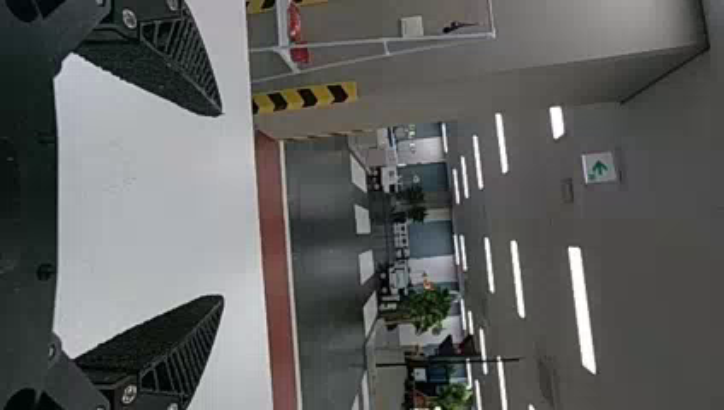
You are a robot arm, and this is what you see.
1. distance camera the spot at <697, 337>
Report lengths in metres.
2.27
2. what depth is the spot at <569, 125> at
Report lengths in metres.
3.72
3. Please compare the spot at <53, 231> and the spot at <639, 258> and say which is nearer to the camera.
spot at <53, 231>
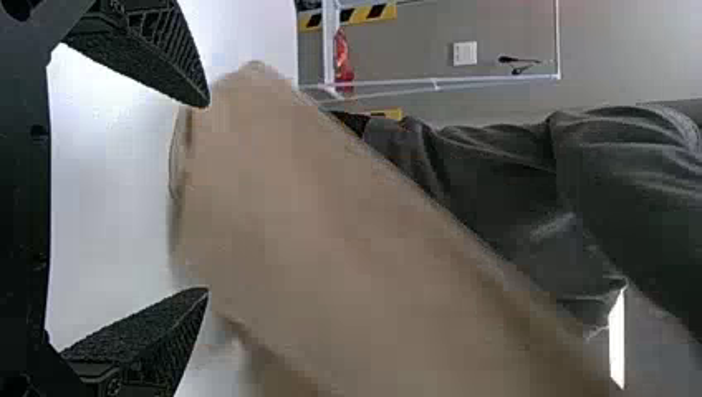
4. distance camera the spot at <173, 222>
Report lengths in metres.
0.32
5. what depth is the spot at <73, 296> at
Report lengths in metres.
0.23
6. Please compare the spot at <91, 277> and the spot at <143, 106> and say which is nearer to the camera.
spot at <91, 277>
